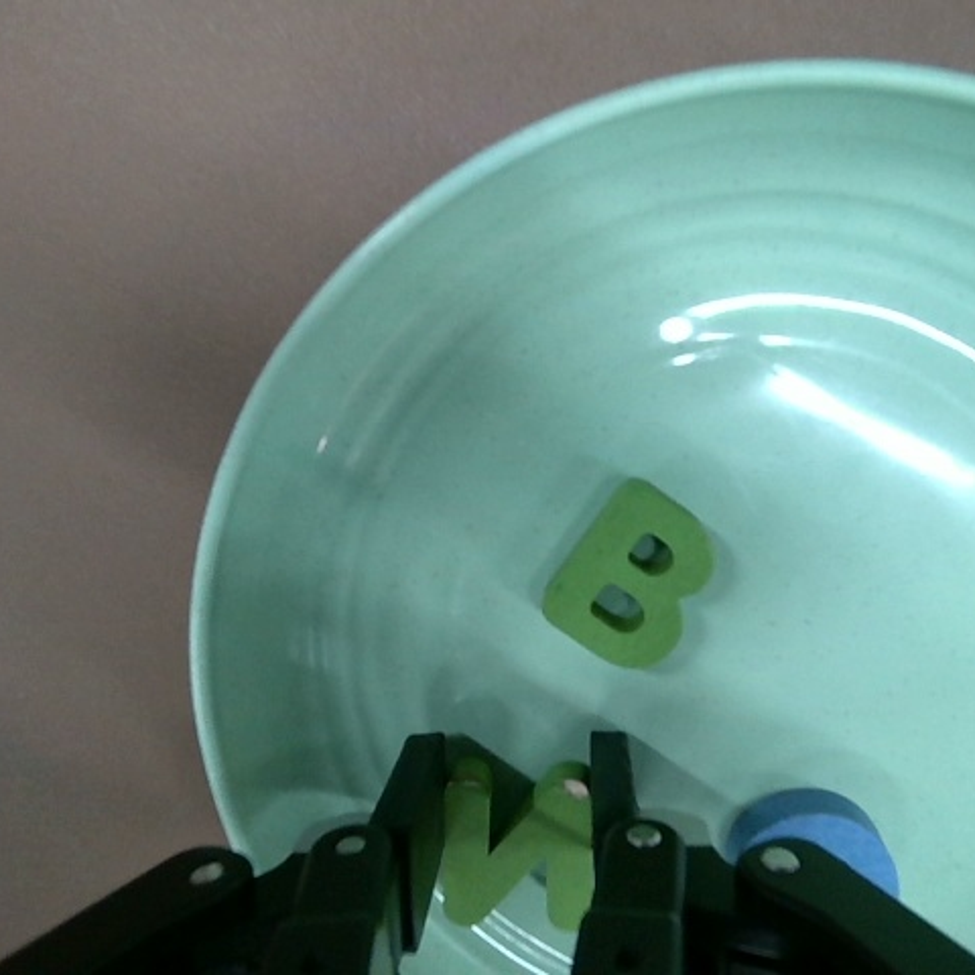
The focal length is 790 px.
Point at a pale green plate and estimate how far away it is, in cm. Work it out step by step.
Position in the image: (880, 309)
Opposite edges: (702, 74), (702, 821)
Size in the image = 821 − 74 = 747 px
Physical size ≈ 13.3 cm
Depth = focal length × physical size ÷ size in the image = 790 × 13.3 ÷ 747 = 14.1 cm
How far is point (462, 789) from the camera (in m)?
0.146
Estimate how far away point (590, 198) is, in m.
0.127
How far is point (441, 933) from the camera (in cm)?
15.7
